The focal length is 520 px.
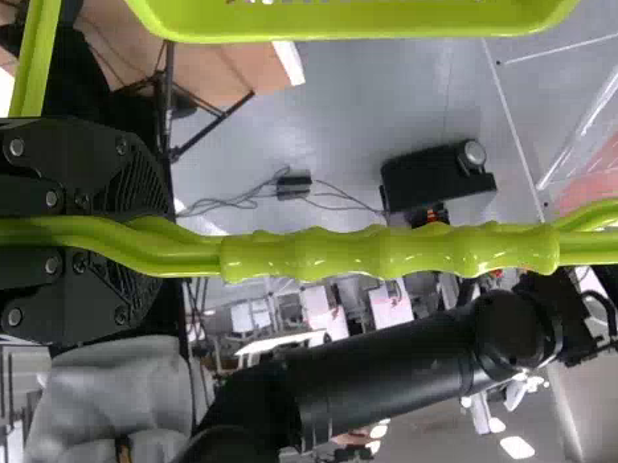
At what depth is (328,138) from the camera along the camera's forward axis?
242.4 centimetres

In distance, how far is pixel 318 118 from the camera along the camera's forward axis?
222.9cm

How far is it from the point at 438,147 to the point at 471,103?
435 mm

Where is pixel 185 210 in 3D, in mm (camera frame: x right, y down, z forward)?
(-704, -118, 3060)

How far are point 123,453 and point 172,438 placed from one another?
0.105 metres

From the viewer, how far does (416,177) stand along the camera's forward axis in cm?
271.5

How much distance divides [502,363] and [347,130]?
202.9cm

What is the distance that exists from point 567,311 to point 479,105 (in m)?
2.038

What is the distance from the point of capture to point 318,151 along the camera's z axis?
100.53 inches

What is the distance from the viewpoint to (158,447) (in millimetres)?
1177

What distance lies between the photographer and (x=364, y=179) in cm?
300.6

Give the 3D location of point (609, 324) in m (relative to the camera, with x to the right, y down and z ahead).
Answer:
(0.289, 0.090, 0.478)

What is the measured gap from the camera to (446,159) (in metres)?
2.710

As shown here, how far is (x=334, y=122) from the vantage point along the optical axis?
2.286 m

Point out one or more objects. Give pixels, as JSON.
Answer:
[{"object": "basket handle", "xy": [387, 252]}]
